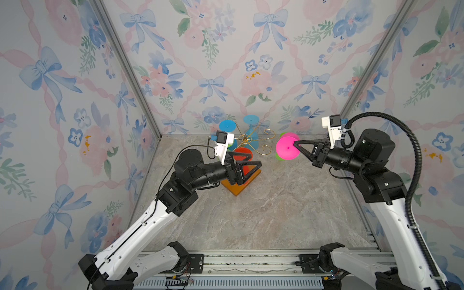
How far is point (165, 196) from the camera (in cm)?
46.5
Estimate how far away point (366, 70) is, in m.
0.903
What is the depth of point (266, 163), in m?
1.110
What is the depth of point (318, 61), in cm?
89.4
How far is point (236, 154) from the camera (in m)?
0.579
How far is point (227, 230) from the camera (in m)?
0.847
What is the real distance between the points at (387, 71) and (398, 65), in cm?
5.1
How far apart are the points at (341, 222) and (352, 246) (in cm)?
10.5
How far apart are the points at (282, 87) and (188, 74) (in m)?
0.514
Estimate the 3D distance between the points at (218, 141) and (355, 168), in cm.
37.4
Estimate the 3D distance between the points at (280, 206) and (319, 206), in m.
0.199
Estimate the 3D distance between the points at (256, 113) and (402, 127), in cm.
81.5
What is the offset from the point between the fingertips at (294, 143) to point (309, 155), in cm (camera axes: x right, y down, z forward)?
3.5, 4.0, -2.7
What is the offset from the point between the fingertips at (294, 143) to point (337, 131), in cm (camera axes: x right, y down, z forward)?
9.7, -2.9, -7.0
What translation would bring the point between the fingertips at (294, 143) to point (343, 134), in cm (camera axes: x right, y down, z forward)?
10.9, -1.9, -7.3
